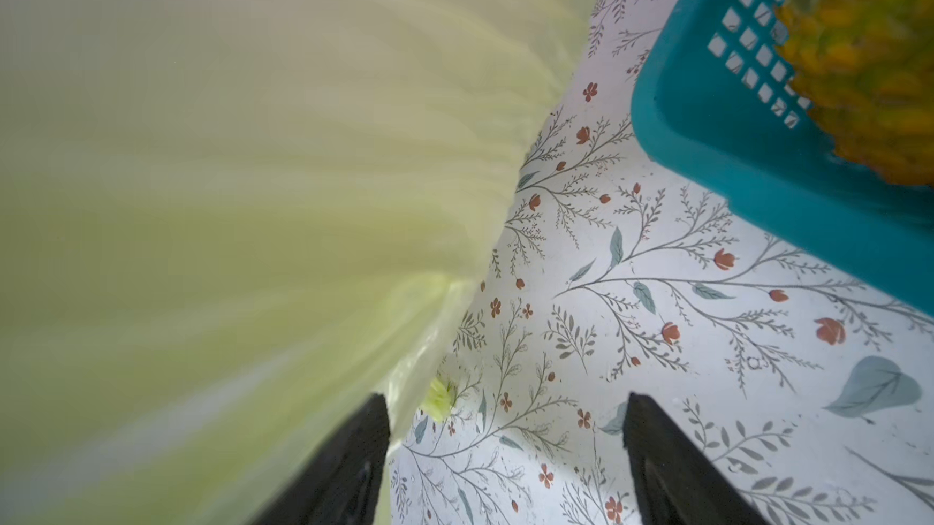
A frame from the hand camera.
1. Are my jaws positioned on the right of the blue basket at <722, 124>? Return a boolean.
false
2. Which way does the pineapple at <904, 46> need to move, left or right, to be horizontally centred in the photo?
left
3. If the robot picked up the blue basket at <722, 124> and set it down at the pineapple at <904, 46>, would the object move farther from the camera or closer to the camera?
closer
